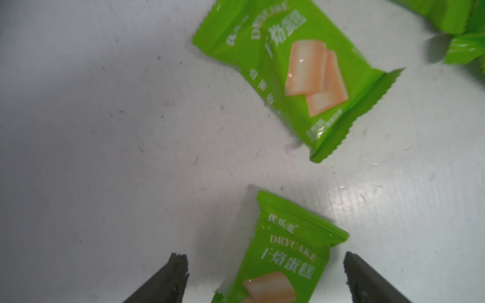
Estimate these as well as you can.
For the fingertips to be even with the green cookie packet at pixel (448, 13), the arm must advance 1.7 in.
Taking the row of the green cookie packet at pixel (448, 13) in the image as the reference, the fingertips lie below it.
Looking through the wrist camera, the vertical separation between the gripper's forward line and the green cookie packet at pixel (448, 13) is 4.4 in up.
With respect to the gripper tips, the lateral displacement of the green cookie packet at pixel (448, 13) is 3.8 in right.
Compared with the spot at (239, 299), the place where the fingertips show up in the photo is higher.
